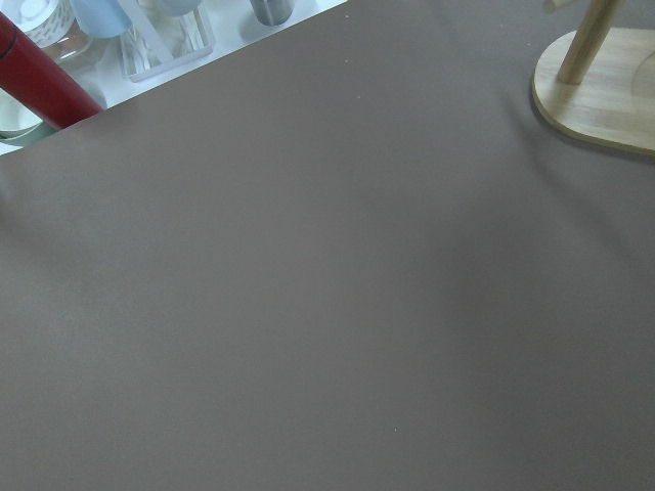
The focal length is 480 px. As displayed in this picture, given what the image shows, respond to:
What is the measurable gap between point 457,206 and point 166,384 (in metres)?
0.330

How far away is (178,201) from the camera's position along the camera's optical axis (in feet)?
1.694

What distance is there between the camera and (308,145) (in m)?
0.511

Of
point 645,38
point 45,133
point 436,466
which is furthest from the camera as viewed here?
point 45,133

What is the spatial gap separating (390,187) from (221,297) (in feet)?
0.663

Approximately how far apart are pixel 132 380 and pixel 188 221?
0.552ft

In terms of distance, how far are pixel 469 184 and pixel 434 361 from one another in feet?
0.576

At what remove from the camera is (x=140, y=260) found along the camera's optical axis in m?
0.502

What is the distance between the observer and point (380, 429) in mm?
415

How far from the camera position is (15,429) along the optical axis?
0.468 m

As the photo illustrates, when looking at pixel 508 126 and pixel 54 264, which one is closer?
pixel 508 126

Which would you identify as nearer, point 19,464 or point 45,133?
point 19,464

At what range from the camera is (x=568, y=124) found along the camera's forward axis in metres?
0.463

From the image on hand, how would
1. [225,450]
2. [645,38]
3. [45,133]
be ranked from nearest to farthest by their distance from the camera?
[225,450], [645,38], [45,133]

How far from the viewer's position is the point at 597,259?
0.429 meters

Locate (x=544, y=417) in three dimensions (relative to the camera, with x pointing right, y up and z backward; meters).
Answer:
(0.181, -0.142, -0.398)

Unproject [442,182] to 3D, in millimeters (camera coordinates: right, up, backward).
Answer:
(114, 66, -474)

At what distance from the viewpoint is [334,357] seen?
440 mm

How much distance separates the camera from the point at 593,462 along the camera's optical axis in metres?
0.383

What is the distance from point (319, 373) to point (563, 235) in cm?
25.9

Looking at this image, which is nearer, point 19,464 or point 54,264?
point 19,464

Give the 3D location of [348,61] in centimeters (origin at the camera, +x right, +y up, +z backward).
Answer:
(2.3, 20.9, -53.5)

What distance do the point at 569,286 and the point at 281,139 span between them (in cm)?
32.1
